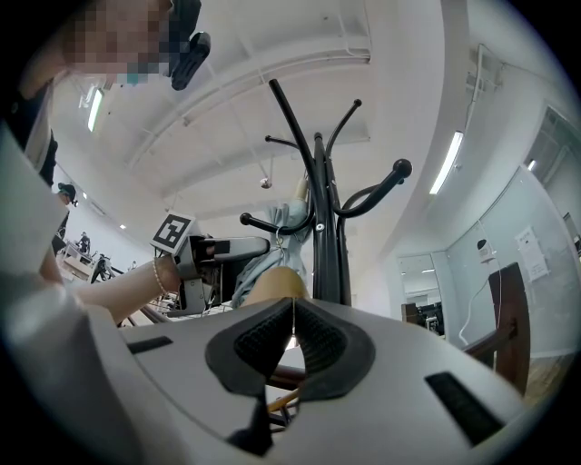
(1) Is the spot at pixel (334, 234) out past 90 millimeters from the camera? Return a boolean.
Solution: True
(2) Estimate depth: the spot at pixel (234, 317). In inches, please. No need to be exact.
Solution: Roughly 3 inches
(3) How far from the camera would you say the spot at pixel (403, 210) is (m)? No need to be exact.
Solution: Roughly 1.25 meters
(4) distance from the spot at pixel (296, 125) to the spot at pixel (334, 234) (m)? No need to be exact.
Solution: Roughly 0.17 meters
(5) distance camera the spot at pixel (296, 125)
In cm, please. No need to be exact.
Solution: Roughly 17 centimeters
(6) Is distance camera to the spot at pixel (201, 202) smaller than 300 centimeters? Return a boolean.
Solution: False
